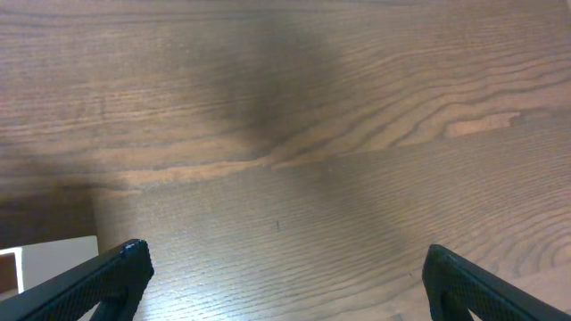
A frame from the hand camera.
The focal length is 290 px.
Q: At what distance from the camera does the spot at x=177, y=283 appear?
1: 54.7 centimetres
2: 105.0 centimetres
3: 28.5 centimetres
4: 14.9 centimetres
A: 3
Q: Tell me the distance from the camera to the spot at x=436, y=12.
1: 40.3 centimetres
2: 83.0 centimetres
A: 1
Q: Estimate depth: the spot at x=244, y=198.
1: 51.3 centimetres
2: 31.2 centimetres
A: 2
